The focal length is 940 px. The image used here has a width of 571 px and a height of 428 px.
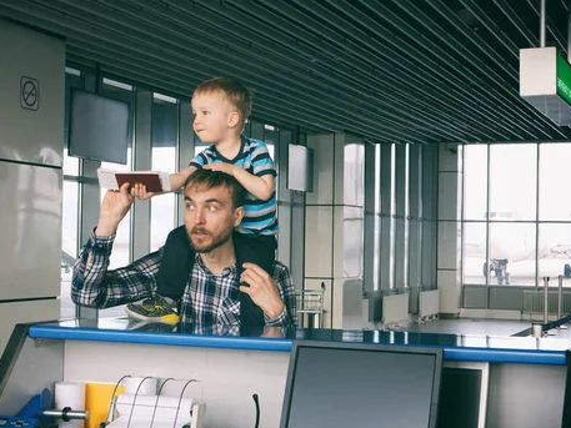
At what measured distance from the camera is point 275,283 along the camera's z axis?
4.67 meters

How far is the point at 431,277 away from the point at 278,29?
55.1 feet

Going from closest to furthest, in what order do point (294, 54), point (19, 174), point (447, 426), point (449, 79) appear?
point (447, 426), point (19, 174), point (294, 54), point (449, 79)

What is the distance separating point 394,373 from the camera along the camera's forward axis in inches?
115

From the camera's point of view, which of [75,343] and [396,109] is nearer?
[75,343]

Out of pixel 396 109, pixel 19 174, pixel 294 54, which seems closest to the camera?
pixel 19 174

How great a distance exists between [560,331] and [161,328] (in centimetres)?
1573

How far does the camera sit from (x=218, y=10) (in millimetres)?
8069

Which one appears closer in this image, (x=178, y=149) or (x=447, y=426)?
(x=447, y=426)

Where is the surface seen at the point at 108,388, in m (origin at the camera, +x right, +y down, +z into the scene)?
(-0.67, 0.66, 3.54)

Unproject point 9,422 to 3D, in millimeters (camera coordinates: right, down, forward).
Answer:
(-982, 742, 3318)

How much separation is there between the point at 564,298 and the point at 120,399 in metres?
21.9

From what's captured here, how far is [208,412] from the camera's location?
3509 millimetres

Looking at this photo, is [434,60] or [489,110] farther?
[489,110]

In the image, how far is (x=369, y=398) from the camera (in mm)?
2912

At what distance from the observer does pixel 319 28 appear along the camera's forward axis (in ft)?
29.4

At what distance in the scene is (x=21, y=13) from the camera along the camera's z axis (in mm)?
7861

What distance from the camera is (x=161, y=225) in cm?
1257

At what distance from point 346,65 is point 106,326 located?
24.6ft

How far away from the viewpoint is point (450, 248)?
82.3 feet

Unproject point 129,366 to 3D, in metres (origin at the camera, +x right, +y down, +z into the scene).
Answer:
(-0.61, 0.60, 3.67)

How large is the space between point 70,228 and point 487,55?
5.19 m

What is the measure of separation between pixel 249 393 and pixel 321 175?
14.0 m
